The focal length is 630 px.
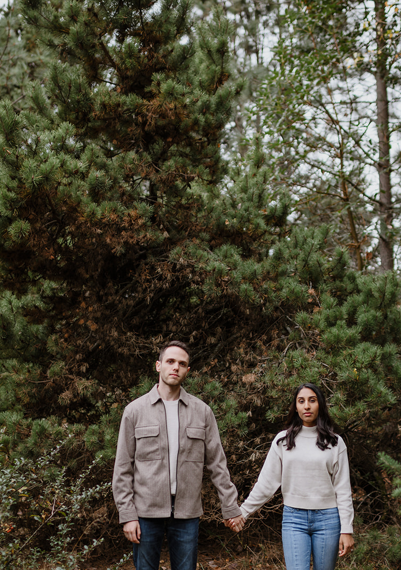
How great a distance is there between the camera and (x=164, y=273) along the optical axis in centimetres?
632

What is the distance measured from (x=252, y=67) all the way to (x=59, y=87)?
8843 millimetres

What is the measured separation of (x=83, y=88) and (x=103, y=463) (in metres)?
3.47

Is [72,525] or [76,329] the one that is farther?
[76,329]

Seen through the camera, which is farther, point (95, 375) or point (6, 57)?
point (6, 57)

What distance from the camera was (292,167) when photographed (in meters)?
11.2

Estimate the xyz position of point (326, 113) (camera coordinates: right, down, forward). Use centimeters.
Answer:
(192, -259, 965)

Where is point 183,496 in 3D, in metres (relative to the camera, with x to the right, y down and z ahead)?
(-0.10, 1.27, 3.70)

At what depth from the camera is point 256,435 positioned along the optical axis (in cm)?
653

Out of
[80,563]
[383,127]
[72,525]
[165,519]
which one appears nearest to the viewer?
[165,519]

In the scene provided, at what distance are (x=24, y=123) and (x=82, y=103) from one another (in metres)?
0.75

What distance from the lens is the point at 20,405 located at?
6245 mm

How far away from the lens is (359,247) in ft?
30.7

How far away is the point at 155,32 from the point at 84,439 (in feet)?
13.2

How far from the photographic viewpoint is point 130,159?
20.2ft

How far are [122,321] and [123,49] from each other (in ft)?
8.81

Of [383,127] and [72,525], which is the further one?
[383,127]

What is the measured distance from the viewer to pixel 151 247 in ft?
21.7

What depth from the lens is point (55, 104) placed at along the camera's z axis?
6.20 meters

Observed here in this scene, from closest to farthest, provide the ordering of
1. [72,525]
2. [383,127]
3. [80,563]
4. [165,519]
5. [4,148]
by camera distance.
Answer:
[165,519] < [72,525] < [4,148] < [80,563] < [383,127]

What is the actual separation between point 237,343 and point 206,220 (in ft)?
4.49

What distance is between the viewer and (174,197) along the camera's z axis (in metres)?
6.60

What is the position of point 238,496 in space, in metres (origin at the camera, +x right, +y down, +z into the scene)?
(0.39, 2.15, 6.29)
